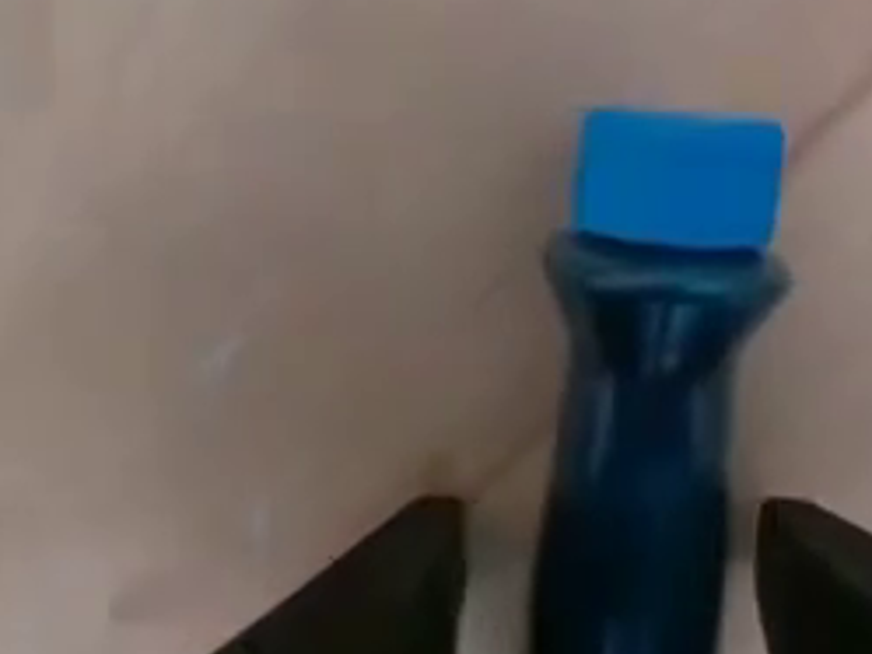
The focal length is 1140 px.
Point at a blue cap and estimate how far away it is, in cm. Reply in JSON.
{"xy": [677, 180], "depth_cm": 8.0}
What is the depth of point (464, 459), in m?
0.103
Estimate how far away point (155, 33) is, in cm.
8.9
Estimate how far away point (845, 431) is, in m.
0.106
